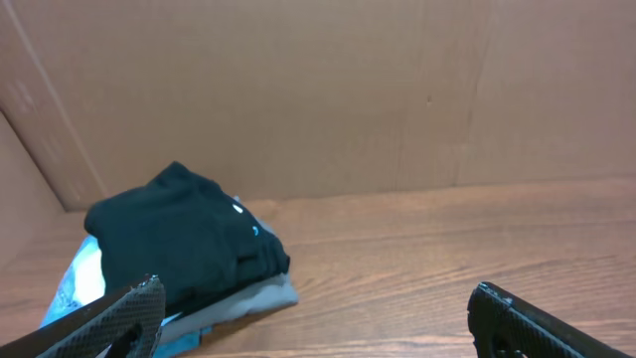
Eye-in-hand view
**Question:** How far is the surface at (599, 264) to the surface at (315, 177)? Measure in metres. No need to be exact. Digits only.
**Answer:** 0.54

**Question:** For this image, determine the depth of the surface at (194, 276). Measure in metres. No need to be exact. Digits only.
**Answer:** 0.37

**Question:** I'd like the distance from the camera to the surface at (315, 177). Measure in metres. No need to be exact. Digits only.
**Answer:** 0.73

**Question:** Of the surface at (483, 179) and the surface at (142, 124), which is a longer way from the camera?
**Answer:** surface at (483, 179)

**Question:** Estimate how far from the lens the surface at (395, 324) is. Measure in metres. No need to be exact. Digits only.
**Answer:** 0.46

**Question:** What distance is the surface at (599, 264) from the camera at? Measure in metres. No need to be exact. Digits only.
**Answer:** 0.55

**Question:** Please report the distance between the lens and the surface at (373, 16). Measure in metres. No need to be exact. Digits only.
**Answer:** 0.57

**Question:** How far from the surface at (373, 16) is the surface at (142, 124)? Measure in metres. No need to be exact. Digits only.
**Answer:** 0.48

